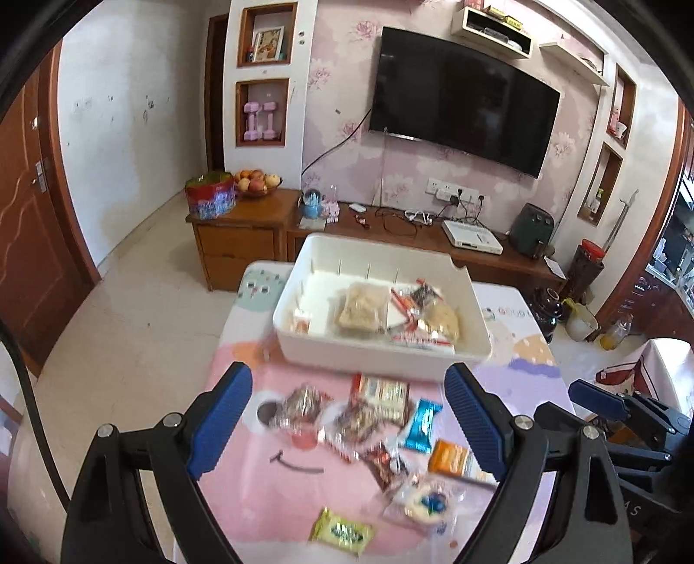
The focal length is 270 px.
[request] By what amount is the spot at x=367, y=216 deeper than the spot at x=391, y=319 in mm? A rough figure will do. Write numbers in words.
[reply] nine hundred fifty-three millimetres
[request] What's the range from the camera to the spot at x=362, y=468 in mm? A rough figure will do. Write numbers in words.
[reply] two hundred eighty-six millimetres
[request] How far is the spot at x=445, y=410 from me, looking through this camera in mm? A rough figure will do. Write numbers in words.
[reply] three hundred fifty-four millimetres
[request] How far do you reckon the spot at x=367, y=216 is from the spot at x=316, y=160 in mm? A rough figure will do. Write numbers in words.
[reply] four hundred thirty-nine millimetres
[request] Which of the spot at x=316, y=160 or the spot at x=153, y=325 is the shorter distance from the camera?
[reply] the spot at x=153, y=325
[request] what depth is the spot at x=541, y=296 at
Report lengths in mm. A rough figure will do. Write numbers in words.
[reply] one thousand one hundred ninety-four millimetres
